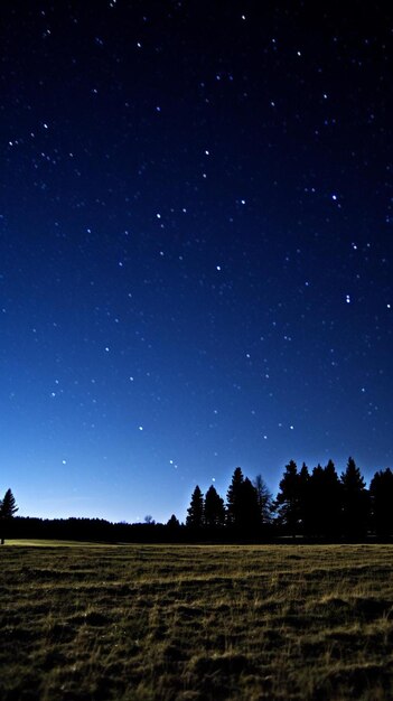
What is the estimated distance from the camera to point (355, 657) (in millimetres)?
9055

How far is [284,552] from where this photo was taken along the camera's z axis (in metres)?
29.2

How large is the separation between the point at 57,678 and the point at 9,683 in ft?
2.47

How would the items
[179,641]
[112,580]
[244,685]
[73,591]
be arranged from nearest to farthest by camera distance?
[244,685], [179,641], [73,591], [112,580]

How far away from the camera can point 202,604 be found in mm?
13336

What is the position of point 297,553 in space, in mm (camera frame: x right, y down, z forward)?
(5844, 11784, 27906)

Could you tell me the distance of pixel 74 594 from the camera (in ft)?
48.0

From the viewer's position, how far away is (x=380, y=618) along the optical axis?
38.9ft

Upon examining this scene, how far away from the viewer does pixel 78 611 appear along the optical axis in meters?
12.2

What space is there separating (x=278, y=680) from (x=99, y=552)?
2326cm

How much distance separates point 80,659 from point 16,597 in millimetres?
5996

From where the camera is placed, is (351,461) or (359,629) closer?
(359,629)

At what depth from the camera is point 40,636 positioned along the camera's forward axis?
33.3 feet

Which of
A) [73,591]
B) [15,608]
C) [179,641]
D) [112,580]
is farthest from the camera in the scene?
[112,580]

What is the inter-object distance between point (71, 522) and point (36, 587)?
188ft

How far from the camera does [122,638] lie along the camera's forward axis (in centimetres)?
1013

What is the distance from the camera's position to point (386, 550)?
30656 mm

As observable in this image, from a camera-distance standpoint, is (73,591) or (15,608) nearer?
(15,608)

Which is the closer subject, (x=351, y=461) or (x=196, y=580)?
(x=196, y=580)

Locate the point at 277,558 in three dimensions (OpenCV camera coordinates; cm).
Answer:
(423, 1089, 2523)

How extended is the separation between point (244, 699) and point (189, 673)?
1254 millimetres

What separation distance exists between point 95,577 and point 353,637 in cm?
1116

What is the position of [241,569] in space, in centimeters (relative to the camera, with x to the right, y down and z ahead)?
(190, 930, 2045)
